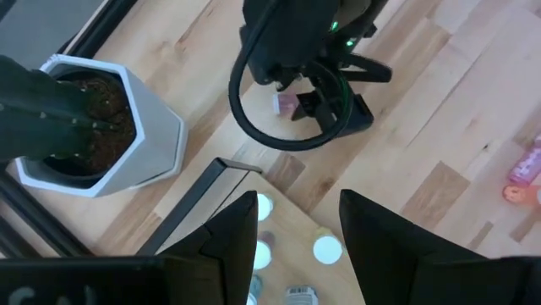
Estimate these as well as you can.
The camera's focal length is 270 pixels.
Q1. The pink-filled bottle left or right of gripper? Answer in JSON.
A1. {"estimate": "right"}

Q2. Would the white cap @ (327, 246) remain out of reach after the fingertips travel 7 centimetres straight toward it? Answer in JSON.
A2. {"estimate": true}

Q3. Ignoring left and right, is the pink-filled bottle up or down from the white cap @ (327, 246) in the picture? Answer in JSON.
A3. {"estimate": "up"}

